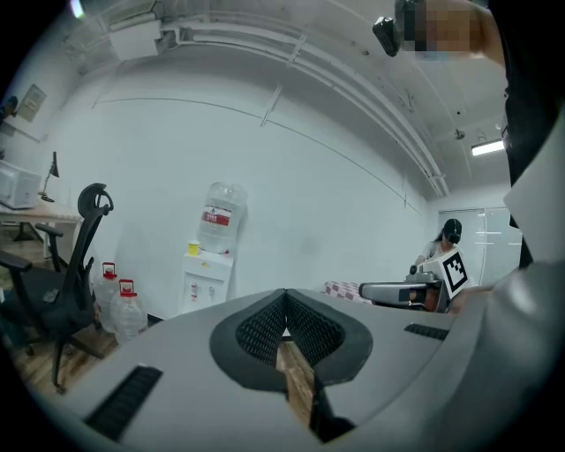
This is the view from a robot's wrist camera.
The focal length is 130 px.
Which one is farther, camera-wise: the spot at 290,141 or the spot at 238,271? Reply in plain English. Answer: Of the spot at 290,141 and the spot at 238,271, the one farther from the camera is the spot at 290,141.
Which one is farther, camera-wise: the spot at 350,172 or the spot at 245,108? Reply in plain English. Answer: Of the spot at 350,172 and the spot at 245,108, the one farther from the camera is the spot at 350,172.
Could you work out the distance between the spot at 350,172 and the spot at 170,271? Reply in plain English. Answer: Measured point to point, the spot at 350,172 and the spot at 170,271 are 81.2 inches apart.
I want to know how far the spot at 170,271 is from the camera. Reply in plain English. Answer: The spot at 170,271 sits 33.9 inches from the camera.
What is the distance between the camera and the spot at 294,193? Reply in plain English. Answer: Seen from the camera, the spot at 294,193 lies at a depth of 47.0 inches.
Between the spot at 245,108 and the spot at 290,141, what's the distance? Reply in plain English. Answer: The Euclidean distance from the spot at 245,108 to the spot at 290,141 measures 22.8 inches.
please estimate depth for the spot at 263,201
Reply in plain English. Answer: The camera sees the spot at 263,201 at a depth of 43.7 inches.
